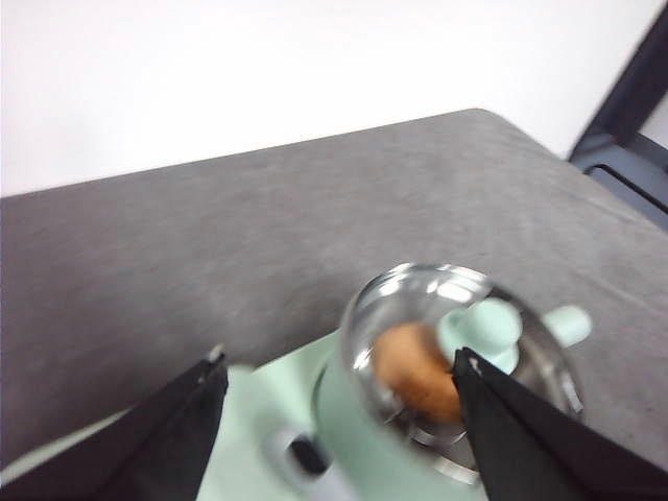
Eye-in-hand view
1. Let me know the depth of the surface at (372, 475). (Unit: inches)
Looks like 10.7 inches.
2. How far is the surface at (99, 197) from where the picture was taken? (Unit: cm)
It's roughly 51.1 centimeters from the lens.
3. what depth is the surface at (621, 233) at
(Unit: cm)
Estimated at 74.2 centimeters.
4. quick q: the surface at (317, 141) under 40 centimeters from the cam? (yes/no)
no
